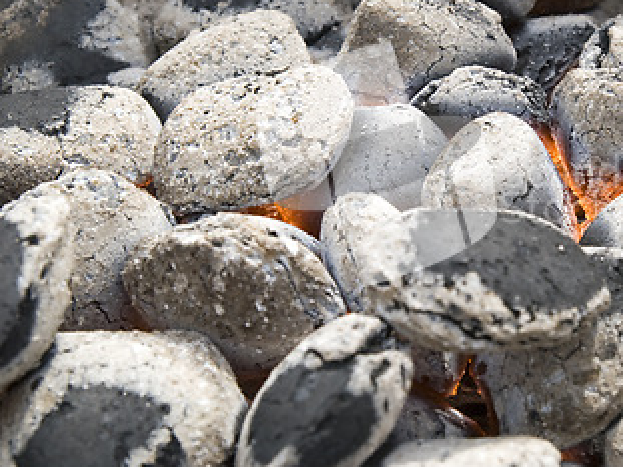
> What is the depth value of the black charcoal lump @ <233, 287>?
33.3 cm
